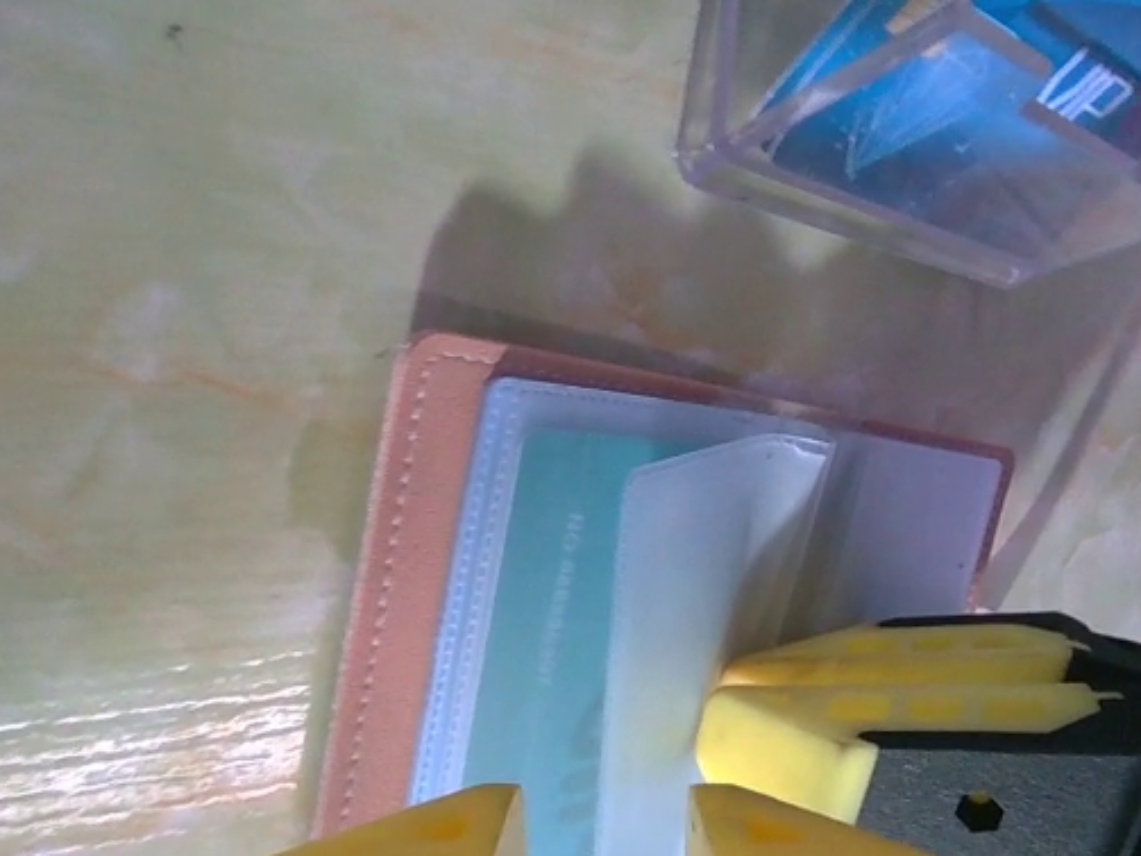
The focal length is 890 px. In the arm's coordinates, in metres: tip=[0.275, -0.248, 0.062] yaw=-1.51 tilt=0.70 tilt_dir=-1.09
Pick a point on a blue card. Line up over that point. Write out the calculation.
Blue card: pixel (1105, 30)
Going straight down, the gripper lands at: (406, 628)
Error right in the image: about 0.107 m
Error up in the image: about 0.091 m
Image right, in the arm's axes = (cos(yaw), sin(yaw)) = (cos(-1.51), sin(-1.51)) = (0.061, -0.998)
Image up, in the arm's axes = (-sin(yaw), cos(yaw)) = (0.998, 0.061)
Move = error right * image right + error up * image up = 0.107 * (0.061, -0.998) + 0.091 * (0.998, 0.061) = (0.097, -0.101) m
New position = tip + move = (0.275, -0.248) + (0.097, -0.101) = (0.372, -0.349) m
Distance to move = sqrt(0.097^2 + (-0.101)^2) = 0.140 m
Lined up to begin with (within 0.02 m)? 0.140 >= 0.02, so no
